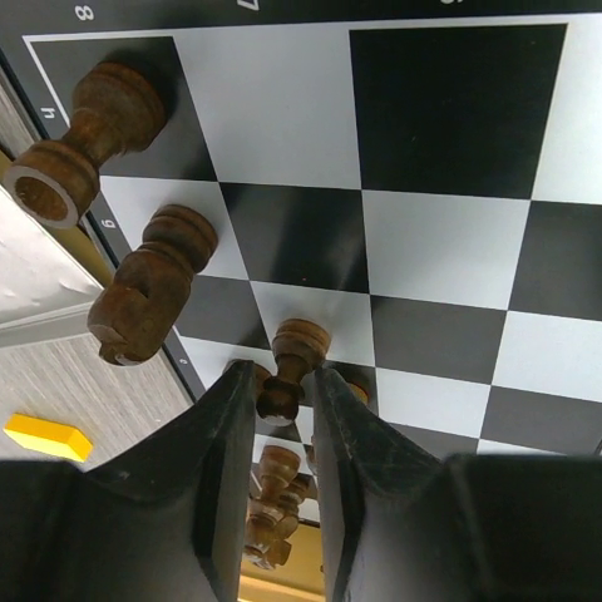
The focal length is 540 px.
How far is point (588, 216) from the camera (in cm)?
9.8
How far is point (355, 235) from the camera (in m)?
0.119
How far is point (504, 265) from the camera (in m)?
0.113
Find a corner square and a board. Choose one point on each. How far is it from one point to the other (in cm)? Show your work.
Corner square: pixel (455, 82), depth: about 8.7 cm
Board: pixel (507, 188), depth: about 9.9 cm
Gap across the image: about 2.0 cm
Depth gap = 9.9 - 8.7 = 1.2 cm
Total distance = sqrt(gap across the image^2 + depth gap^2) = sqrt(2.0^2 + 1.2^2) = 2.3 cm
